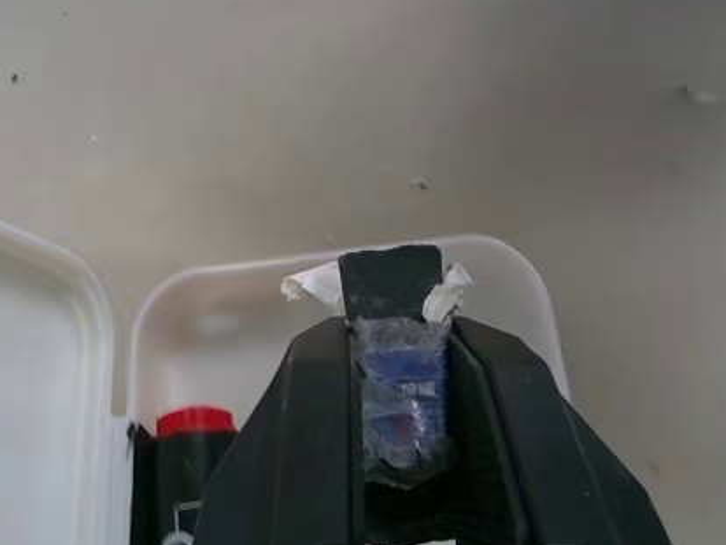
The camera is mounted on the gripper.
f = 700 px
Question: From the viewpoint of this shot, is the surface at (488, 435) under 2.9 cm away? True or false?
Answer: false

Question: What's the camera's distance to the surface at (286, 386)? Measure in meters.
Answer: about 0.073 m

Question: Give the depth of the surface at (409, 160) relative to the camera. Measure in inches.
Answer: about 6.7 in

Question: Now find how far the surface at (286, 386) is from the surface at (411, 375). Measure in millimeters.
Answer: about 20 mm

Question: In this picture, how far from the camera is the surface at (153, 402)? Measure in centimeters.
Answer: about 15.2 cm

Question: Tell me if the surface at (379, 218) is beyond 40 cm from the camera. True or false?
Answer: false

